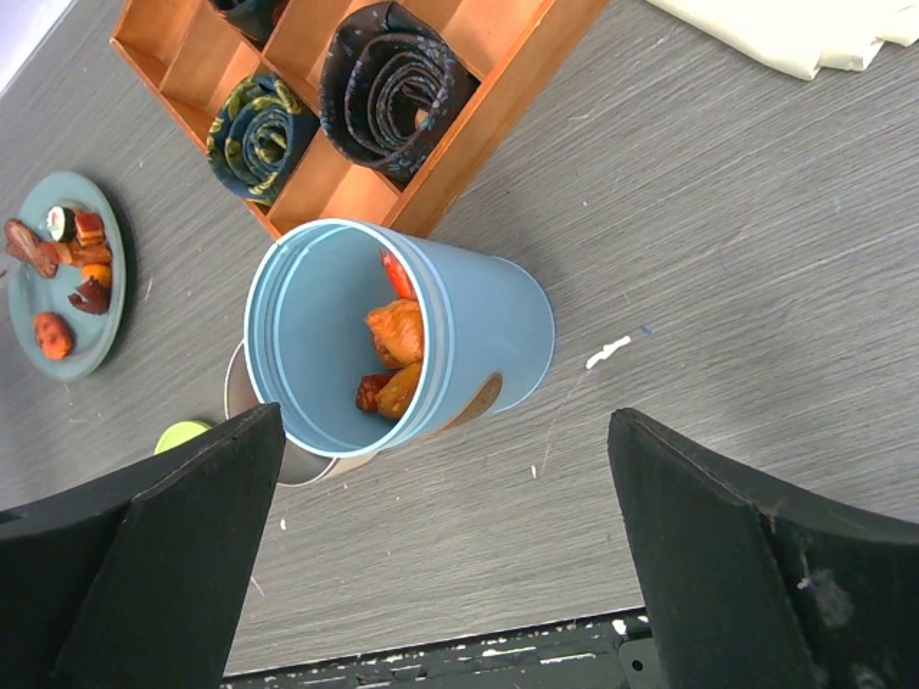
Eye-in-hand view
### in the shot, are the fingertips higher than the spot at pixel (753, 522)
Yes.

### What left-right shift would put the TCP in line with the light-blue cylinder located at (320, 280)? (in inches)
2.6in to the left to line up with the light-blue cylinder located at (320, 280).

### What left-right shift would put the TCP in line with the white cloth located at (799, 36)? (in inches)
6.8in to the right to line up with the white cloth located at (799, 36).

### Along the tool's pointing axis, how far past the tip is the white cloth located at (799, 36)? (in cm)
21.3cm along the approach axis.

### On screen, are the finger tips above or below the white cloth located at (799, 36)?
In the photo, the finger tips are below the white cloth located at (799, 36).

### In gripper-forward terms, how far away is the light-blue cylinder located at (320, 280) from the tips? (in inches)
I'd say 5.2in.

